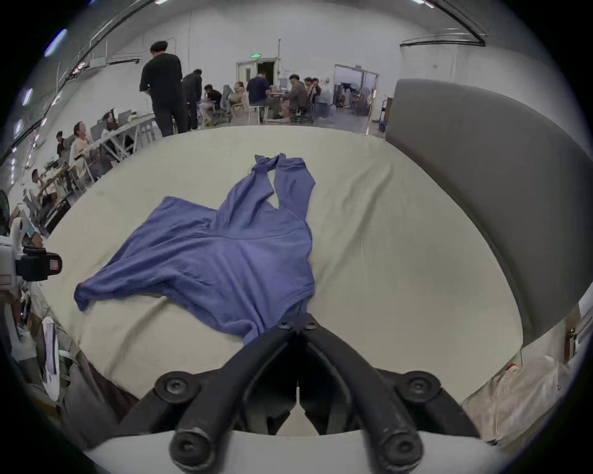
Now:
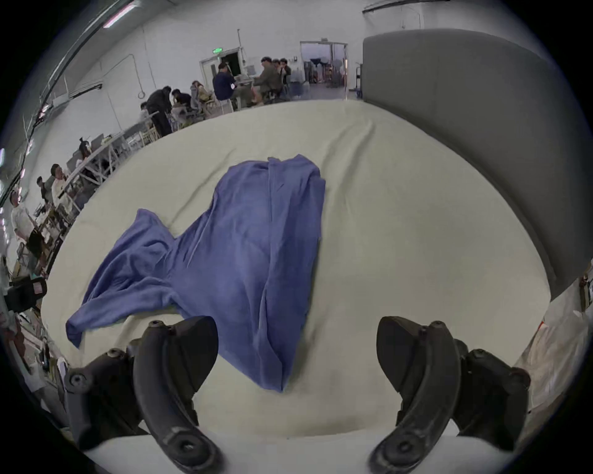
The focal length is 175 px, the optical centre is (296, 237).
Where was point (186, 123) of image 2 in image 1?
[211, 120]
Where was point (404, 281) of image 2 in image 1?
[393, 311]
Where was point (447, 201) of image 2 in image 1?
[441, 252]
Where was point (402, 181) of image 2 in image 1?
[407, 229]
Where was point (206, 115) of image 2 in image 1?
[232, 117]
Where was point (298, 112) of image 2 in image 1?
[325, 141]
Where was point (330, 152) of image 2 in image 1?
[350, 192]
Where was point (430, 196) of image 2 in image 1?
[427, 246]
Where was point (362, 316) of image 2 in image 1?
[360, 332]
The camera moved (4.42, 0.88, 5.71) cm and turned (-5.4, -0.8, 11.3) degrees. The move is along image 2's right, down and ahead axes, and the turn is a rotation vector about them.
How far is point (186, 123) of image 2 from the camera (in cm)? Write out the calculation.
Match in image 1: (211, 120)
Lens distortion: too large to triangulate
Depth ≈ 326.8 cm
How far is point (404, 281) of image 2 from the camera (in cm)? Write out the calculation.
Match in image 1: (393, 311)
Lens distortion: too large to triangulate
Depth ≈ 17.8 cm
